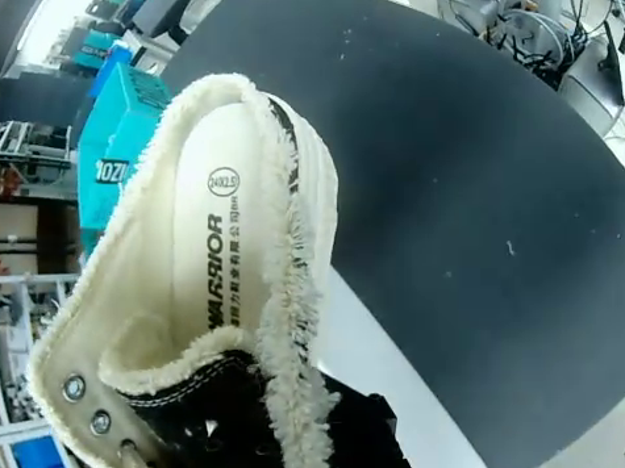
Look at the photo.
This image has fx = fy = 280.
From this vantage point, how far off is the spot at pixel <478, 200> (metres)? It's 0.257 metres away.
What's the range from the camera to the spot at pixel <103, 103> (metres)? Close to 0.588 metres.
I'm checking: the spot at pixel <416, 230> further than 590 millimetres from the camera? no
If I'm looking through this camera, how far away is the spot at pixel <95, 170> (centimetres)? Approximately 58.7 centimetres.
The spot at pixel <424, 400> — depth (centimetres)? About 25.3 centimetres from the camera.
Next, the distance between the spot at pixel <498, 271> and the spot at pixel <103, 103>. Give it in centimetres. It's about 98.0 centimetres.
